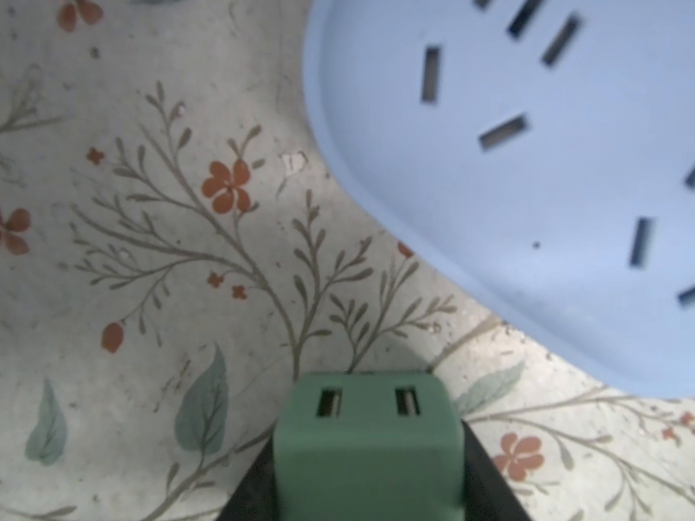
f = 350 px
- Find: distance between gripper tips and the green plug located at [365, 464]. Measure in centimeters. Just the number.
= 2.4
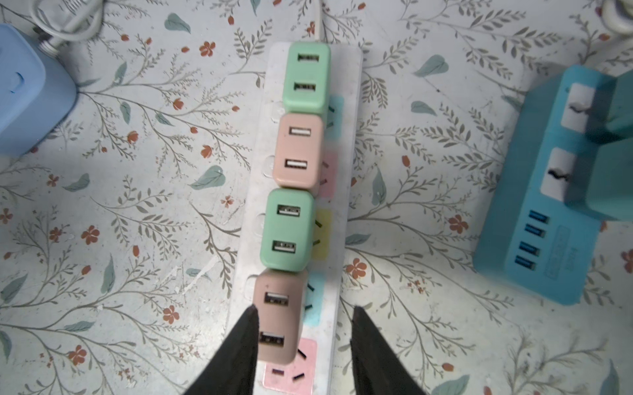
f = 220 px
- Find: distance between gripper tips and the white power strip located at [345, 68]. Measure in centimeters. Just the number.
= 16.8
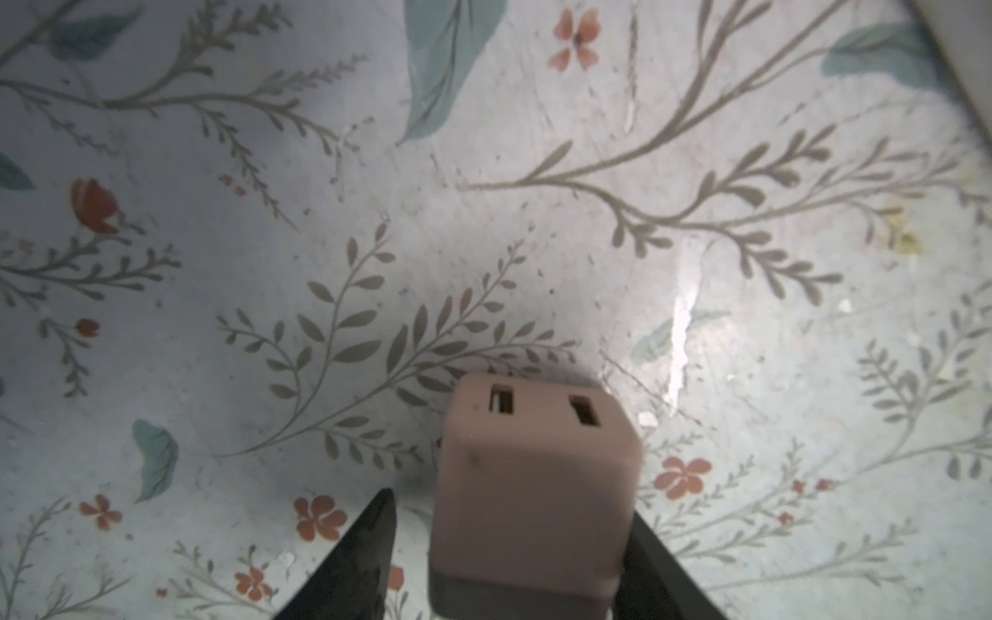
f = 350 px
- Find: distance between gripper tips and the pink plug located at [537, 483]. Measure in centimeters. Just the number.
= 3.5
